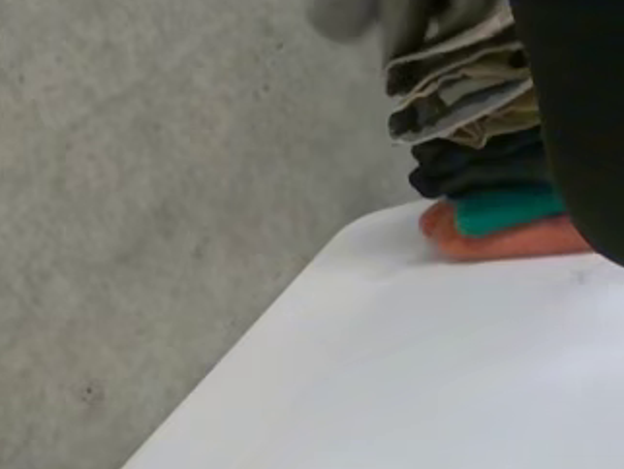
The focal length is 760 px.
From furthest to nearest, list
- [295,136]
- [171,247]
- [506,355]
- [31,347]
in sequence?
[295,136] > [171,247] > [31,347] > [506,355]

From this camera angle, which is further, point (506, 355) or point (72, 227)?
point (72, 227)

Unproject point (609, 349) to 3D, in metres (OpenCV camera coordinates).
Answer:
(0.185, 0.071, 0.521)

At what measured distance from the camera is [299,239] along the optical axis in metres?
0.968

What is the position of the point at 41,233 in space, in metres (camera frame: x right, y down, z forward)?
(-0.262, 0.000, 0.714)

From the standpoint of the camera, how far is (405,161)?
115.7cm

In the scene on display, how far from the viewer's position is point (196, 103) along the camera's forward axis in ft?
2.914

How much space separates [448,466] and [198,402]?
1.120ft

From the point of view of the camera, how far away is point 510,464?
1.555 ft

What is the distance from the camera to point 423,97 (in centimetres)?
65.8

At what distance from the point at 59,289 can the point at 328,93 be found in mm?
500

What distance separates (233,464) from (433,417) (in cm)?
17.7

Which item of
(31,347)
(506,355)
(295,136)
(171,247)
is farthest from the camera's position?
(295,136)

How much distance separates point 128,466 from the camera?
0.732 m

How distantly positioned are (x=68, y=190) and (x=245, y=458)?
1.034 ft

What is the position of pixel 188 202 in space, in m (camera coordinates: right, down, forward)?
(-0.139, -0.036, 0.853)

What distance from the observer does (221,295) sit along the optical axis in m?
0.864

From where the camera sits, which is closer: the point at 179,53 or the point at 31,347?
the point at 31,347

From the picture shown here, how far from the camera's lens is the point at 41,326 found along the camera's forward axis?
0.699m

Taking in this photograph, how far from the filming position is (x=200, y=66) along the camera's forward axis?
90.1 centimetres

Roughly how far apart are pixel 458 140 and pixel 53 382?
42.7 cm

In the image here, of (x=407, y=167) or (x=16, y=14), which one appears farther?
(x=407, y=167)

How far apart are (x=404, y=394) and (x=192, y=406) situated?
10.49 inches
